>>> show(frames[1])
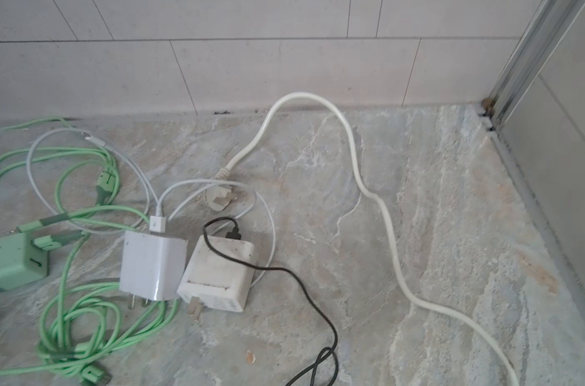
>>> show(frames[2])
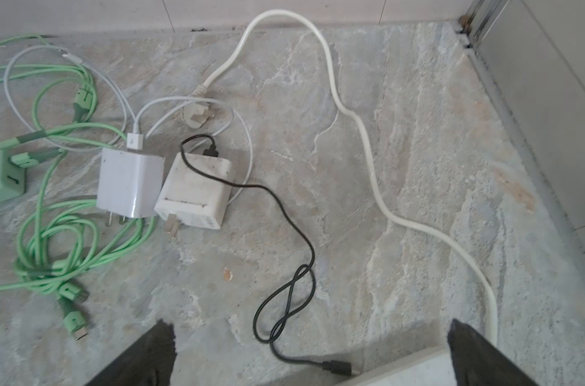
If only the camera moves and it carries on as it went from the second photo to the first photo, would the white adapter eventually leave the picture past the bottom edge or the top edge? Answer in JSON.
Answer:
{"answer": "the bottom edge"}
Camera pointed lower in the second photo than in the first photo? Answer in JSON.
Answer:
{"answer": "yes"}
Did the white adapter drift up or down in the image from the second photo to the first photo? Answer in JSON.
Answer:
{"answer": "down"}
